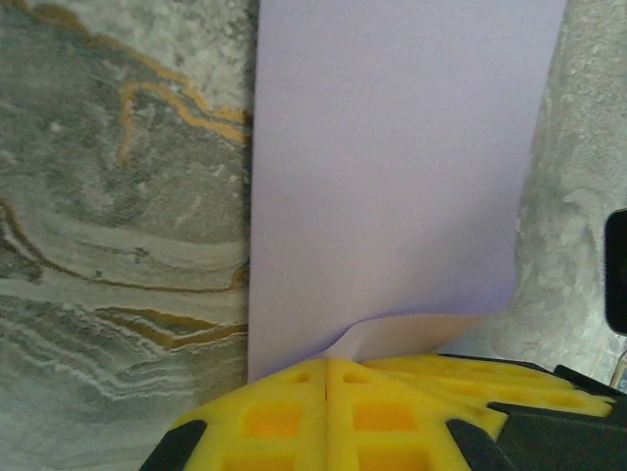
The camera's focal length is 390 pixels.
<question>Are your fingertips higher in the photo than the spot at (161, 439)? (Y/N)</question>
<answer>Y</answer>
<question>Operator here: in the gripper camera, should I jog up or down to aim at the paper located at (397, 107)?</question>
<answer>up</answer>
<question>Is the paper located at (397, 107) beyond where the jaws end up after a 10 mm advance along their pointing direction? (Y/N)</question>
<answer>Y</answer>
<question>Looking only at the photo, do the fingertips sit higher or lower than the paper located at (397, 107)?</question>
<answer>lower</answer>
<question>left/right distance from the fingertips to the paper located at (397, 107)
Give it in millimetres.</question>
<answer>right by 16 mm</answer>
